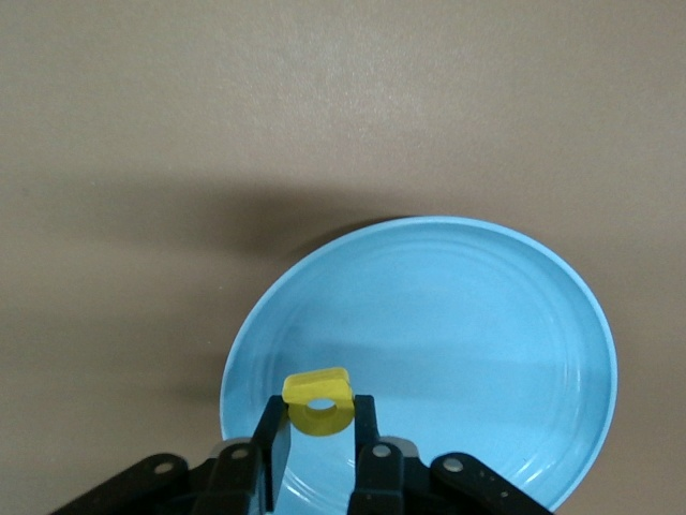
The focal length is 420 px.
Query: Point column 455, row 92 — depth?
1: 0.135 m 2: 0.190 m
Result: 2
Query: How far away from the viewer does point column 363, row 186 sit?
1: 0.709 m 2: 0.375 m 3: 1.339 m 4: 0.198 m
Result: 4
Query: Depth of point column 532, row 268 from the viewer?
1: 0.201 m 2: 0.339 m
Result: 1
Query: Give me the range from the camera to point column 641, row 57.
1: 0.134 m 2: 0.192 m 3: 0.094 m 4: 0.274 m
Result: 2
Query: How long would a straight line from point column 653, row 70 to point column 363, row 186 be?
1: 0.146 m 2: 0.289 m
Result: 1
